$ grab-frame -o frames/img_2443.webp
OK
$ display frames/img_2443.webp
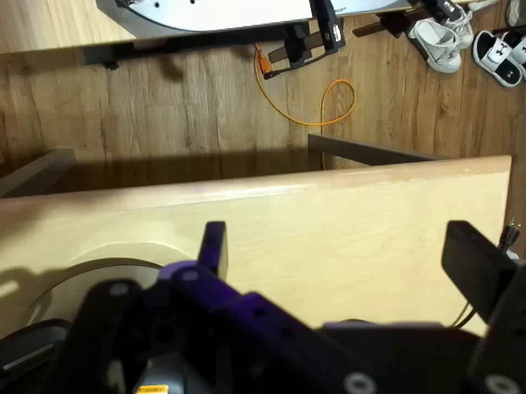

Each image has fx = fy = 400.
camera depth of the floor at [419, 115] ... 162 cm
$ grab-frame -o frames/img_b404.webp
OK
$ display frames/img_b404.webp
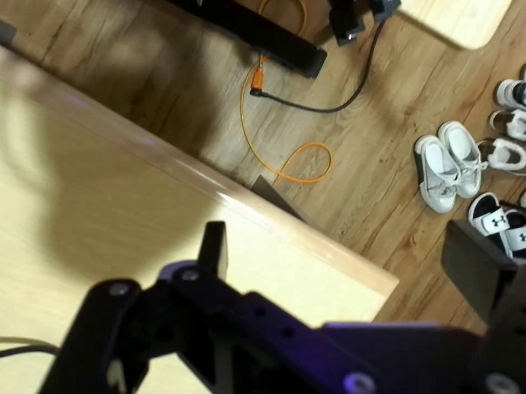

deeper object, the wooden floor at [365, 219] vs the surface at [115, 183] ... The wooden floor at [365, 219]
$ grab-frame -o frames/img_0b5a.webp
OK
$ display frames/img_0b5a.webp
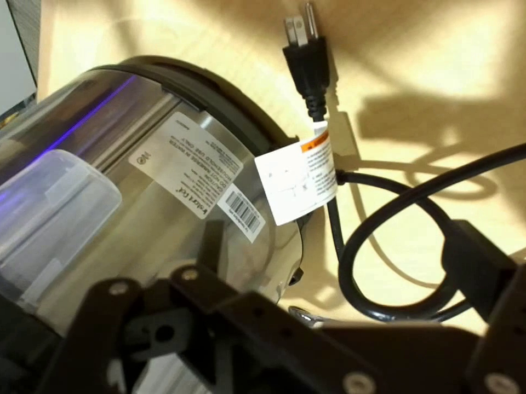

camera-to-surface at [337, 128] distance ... 30 cm
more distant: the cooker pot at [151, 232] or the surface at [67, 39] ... The surface at [67, 39]
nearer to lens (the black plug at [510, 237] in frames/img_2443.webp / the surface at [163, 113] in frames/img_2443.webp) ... The black plug at [510, 237] in frames/img_2443.webp
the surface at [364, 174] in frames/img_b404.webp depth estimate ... 138 cm
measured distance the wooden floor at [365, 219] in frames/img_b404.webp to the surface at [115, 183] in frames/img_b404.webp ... 111 cm
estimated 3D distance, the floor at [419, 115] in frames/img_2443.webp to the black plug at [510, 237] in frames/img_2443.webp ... 98 cm
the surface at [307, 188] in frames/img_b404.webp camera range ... 135 cm
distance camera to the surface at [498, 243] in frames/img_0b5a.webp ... 30 cm
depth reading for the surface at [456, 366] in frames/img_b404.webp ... 8 cm
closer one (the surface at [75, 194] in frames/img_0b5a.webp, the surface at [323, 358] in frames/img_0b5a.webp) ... The surface at [323, 358] in frames/img_0b5a.webp
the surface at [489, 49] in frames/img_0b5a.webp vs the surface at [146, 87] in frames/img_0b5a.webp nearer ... The surface at [489, 49] in frames/img_0b5a.webp
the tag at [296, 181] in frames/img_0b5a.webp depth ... 25 cm
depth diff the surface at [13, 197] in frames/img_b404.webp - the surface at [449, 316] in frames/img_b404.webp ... -113 cm
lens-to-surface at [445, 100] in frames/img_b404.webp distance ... 137 cm
